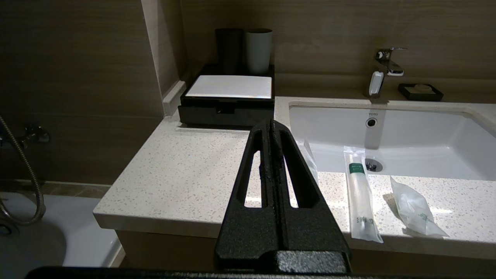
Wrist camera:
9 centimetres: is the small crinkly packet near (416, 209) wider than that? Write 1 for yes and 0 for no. 0
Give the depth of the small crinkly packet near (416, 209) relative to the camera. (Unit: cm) 35.1
